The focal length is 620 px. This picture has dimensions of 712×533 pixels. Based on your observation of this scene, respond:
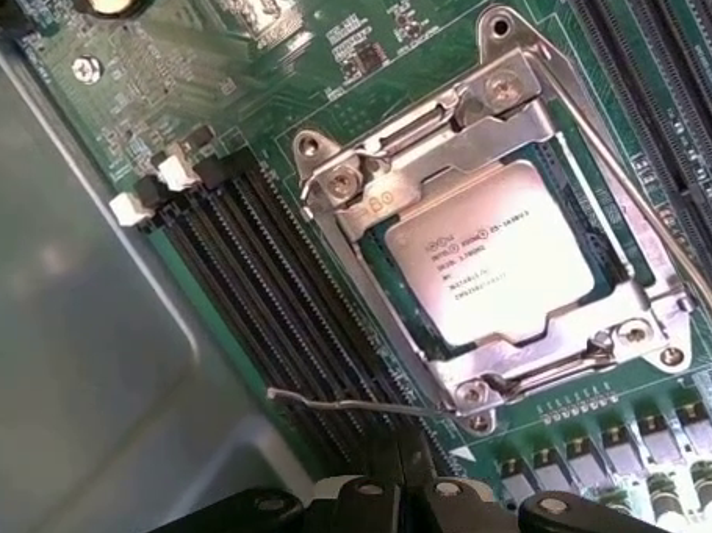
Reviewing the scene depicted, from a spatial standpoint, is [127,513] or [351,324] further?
[351,324]

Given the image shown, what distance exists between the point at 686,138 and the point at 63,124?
0.167m

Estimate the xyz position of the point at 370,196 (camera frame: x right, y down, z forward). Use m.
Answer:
(0.004, -0.018, 0.158)

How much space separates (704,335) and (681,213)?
34 millimetres

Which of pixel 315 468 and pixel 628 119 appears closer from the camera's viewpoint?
pixel 628 119

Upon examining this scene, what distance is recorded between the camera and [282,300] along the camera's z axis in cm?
18.1

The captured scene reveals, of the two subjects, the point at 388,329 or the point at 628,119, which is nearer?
the point at 628,119

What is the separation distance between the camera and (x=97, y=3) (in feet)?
0.529

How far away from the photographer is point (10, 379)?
0.136 m

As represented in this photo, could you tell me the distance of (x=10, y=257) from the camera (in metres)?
0.150

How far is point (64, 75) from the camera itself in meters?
0.177

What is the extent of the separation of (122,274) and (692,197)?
151 millimetres

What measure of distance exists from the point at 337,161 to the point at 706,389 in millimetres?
113

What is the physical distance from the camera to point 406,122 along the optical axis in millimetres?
152

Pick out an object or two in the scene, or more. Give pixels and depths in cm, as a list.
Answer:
- cpu cover (468, 141): 14.7 cm

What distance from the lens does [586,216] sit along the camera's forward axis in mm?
149

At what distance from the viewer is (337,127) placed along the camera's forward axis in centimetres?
16.2

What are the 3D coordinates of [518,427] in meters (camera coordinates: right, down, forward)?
(0.047, 0.047, 0.180)
